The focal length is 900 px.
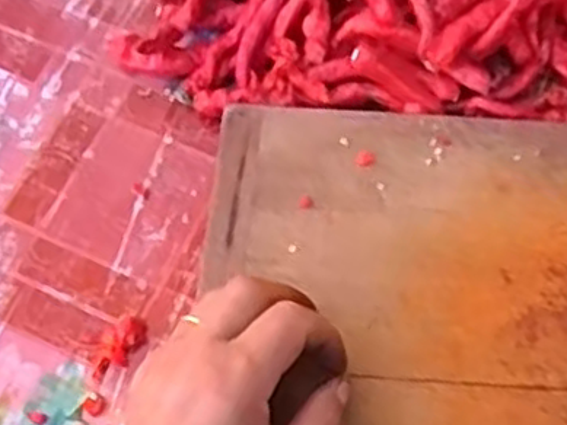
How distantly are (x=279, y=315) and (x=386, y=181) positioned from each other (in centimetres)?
11.2

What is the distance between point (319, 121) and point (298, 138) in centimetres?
1.5

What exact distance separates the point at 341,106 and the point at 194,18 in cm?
9.8

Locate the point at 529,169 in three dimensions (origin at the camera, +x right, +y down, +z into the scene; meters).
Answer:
(0.120, -0.020, 0.436)

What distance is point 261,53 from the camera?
48.6cm

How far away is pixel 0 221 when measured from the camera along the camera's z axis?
486 mm

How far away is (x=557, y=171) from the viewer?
0.434 metres

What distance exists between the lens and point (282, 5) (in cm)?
48.5

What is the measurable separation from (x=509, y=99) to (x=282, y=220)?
0.437 feet

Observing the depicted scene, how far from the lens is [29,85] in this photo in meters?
0.520

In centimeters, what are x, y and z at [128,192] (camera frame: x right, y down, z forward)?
(-8.0, -0.9, 48.3)

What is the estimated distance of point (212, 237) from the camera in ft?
1.442

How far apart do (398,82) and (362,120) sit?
1.03 inches

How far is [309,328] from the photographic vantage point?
1.173ft

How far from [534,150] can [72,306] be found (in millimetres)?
243

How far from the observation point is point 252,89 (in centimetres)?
48.1

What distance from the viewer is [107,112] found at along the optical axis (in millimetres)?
508

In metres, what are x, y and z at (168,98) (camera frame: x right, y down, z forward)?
(-0.061, -0.060, 0.503)
